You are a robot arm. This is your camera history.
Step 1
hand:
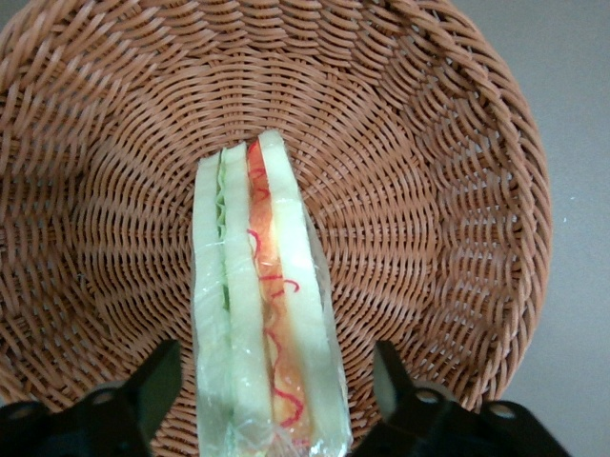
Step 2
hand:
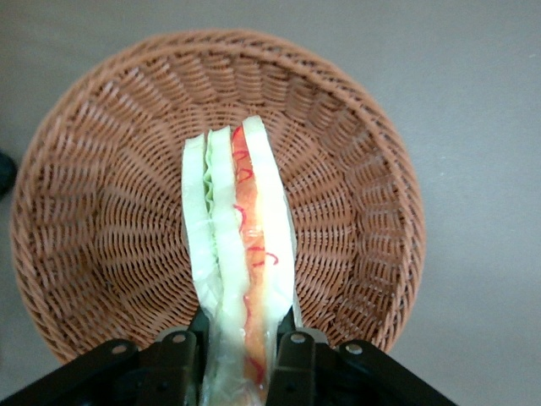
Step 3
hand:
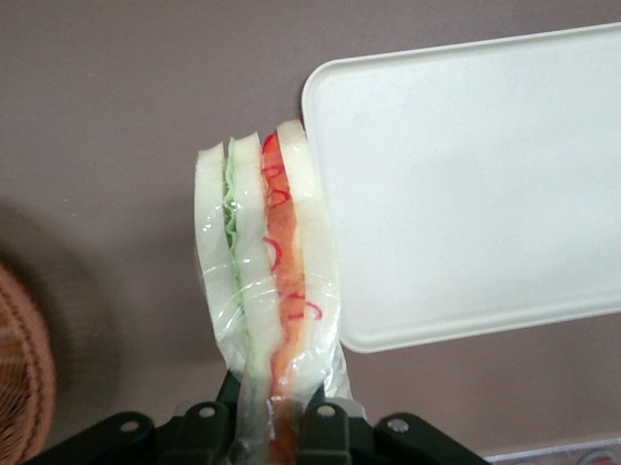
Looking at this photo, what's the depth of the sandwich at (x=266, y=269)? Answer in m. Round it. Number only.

0.15

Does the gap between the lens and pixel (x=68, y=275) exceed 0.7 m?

no

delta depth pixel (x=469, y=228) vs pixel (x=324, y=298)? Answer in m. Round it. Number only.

0.26

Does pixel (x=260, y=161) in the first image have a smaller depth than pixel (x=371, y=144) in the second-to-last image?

yes

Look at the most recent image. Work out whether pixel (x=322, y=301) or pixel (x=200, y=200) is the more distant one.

pixel (x=200, y=200)

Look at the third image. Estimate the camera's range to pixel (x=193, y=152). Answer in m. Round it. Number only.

0.38

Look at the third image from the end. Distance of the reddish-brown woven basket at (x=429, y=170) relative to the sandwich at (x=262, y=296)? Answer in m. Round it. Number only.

0.13

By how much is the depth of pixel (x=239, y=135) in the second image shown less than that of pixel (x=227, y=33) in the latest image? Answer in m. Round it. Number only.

0.18

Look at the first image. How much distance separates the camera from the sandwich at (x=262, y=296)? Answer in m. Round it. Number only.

0.14

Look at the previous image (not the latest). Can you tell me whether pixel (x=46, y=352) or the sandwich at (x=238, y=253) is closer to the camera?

sandwich at (x=238, y=253)

